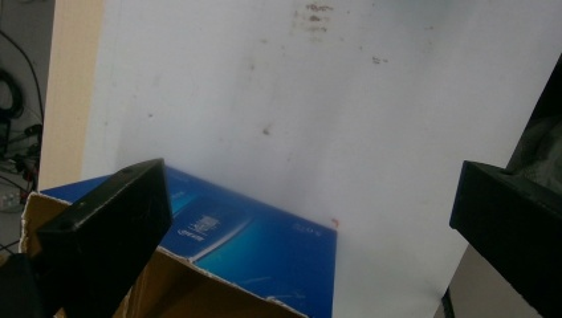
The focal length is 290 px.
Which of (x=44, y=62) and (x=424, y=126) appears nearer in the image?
(x=424, y=126)

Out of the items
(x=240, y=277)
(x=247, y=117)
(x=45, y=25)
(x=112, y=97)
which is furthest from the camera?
(x=45, y=25)

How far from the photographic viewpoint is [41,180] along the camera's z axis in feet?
1.451

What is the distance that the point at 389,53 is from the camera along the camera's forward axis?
300 mm

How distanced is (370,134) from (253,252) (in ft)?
0.581

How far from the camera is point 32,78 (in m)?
1.212

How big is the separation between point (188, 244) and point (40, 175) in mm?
369

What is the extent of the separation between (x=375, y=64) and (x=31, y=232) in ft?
1.154

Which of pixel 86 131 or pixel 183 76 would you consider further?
pixel 86 131

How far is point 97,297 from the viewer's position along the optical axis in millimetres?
64

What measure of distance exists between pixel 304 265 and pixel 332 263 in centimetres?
3.2

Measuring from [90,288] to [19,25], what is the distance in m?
1.632

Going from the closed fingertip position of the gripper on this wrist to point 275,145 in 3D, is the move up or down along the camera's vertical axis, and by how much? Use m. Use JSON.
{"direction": "up", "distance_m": 0.024}

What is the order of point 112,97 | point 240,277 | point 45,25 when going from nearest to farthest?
point 240,277 < point 112,97 < point 45,25

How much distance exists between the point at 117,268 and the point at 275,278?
16.7 cm

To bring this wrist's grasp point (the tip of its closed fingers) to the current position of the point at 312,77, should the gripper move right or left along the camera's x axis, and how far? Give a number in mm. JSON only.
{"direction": "right", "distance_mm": 25}

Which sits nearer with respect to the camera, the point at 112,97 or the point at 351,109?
the point at 351,109

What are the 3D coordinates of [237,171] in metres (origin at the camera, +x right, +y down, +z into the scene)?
(-0.054, 0.015, 0.356)

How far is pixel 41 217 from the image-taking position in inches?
9.21

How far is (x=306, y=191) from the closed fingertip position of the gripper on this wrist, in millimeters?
232

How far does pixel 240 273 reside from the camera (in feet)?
0.705

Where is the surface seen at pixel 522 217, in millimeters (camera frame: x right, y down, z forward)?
(56, 14, 66)

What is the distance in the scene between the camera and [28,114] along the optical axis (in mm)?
1248

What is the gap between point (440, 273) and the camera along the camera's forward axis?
0.328 metres

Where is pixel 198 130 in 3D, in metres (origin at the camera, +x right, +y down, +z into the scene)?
(-0.103, -0.036, 0.358)

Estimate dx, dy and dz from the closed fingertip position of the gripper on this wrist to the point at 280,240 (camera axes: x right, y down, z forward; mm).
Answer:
(-11, 72, 167)

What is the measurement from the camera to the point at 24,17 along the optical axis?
1168 mm
